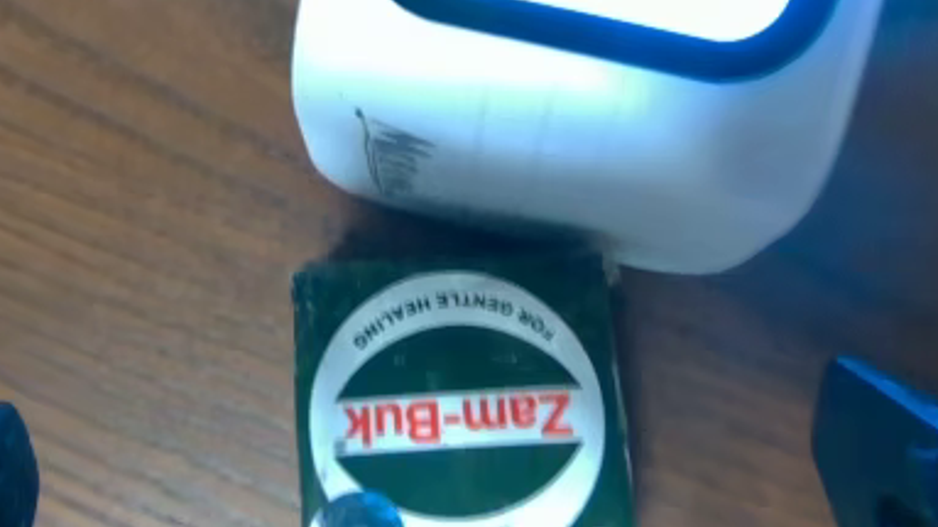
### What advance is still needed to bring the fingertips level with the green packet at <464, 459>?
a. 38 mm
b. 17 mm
a. 38 mm

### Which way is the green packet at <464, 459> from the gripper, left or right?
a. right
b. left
a. right

